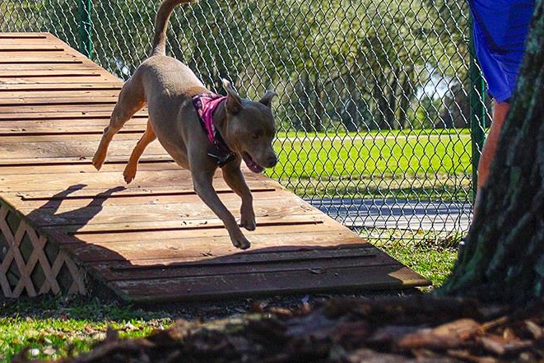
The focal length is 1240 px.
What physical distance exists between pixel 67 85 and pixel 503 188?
16.8ft

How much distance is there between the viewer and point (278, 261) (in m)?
6.54

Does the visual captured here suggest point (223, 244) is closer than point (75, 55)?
Yes

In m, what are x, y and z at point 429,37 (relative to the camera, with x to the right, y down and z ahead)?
(1.01, -0.93, 8.11)

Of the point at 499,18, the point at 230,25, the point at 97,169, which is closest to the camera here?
the point at 499,18

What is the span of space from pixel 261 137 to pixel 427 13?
2.04 meters

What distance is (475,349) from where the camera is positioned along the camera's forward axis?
321 cm

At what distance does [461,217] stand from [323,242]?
64.5 inches

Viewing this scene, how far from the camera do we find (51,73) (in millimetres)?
8885

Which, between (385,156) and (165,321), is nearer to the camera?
(165,321)

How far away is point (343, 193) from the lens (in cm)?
934

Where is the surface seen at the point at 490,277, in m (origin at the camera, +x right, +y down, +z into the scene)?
(0.67, 0.30, 3.98)

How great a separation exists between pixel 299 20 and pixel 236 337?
5.50 m

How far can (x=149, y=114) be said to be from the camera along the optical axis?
23.1 feet

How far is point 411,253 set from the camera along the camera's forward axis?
8135 millimetres

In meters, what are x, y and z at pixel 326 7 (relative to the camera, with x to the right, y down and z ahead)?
(0.37, -1.19, 8.56)

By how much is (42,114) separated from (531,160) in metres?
4.71

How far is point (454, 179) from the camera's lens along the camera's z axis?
8188mm

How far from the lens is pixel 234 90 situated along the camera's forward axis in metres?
6.34

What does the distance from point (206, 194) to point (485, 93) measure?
2.06 meters

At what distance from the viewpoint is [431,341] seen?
127 inches

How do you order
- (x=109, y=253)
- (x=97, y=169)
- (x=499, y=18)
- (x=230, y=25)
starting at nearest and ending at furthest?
(x=499, y=18) < (x=109, y=253) < (x=97, y=169) < (x=230, y=25)
